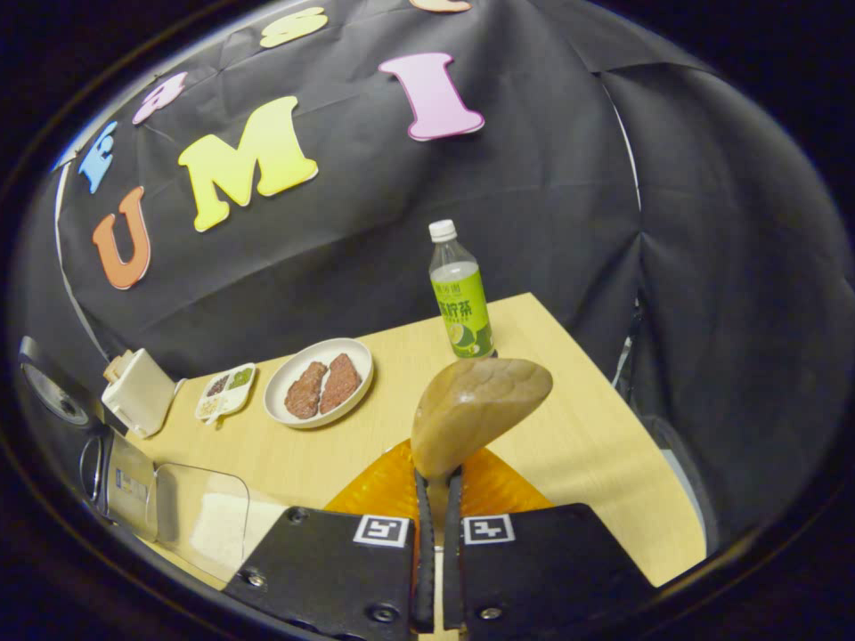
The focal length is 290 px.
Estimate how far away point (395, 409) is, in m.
0.36
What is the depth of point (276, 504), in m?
0.24
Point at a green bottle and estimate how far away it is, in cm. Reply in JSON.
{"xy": [456, 281], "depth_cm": 32.3}
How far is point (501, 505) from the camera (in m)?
0.08
